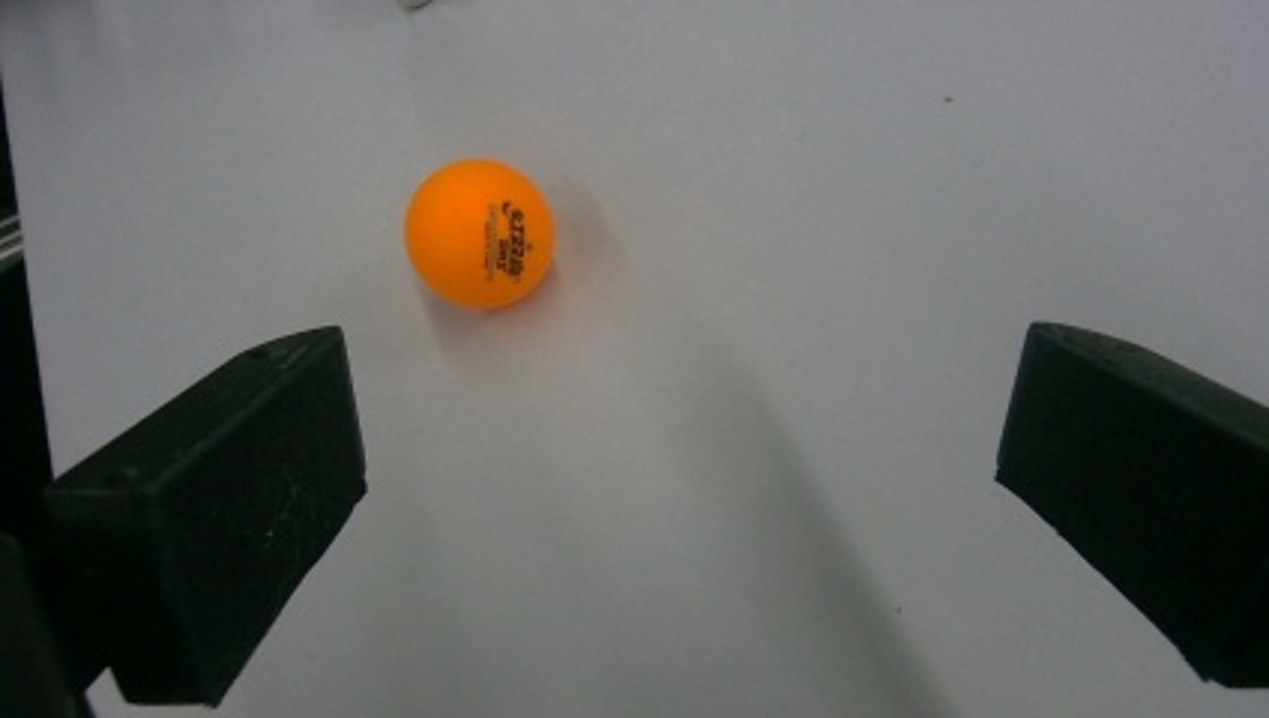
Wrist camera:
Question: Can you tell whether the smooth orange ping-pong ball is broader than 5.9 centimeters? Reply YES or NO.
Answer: NO

